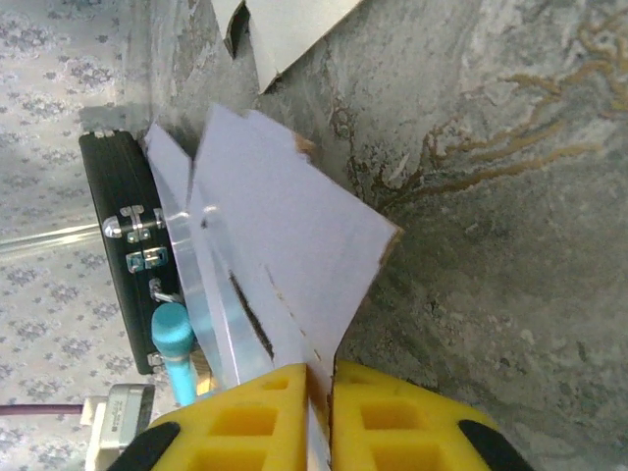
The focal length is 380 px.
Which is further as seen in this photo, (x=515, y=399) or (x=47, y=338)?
(x=47, y=338)

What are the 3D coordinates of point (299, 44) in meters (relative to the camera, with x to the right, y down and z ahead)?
(-0.005, -0.059, 0.117)

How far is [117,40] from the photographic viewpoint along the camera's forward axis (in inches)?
18.85

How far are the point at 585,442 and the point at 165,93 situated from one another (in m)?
0.335

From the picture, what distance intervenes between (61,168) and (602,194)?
764 mm

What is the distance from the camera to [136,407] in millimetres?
269

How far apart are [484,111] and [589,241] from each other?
3.2 cm

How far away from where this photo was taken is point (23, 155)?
590 mm

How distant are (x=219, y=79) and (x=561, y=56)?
6.86 inches

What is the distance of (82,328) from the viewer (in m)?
0.770

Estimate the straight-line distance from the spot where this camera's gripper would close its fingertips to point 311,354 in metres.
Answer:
0.009

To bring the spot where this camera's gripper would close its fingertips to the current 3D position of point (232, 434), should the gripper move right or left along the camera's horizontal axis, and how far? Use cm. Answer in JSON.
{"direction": "left", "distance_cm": 1.7}

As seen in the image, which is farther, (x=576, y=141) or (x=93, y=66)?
(x=93, y=66)

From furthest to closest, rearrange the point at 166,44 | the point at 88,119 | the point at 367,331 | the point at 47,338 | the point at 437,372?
the point at 47,338, the point at 88,119, the point at 166,44, the point at 367,331, the point at 437,372

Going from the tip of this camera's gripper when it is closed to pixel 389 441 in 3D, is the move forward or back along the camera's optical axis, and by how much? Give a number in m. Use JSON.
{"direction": "back", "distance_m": 0.034}

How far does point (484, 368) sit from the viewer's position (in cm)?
9.4

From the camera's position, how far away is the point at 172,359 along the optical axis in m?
0.444

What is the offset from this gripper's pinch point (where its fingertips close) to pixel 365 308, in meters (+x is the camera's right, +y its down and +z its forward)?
(0.016, -0.010, 0.039)

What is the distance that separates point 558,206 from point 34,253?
96.0 cm

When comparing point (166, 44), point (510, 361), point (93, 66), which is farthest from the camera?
point (93, 66)

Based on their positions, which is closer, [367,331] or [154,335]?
[367,331]

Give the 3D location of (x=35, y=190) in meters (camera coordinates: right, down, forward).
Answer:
(-0.496, -0.080, 0.674)

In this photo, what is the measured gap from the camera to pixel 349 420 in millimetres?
65

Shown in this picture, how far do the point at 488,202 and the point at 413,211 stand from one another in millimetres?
23

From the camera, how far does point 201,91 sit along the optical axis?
0.761 ft

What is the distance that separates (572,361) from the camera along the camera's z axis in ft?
0.244

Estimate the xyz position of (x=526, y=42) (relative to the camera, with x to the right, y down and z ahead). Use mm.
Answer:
(38, -35, 68)
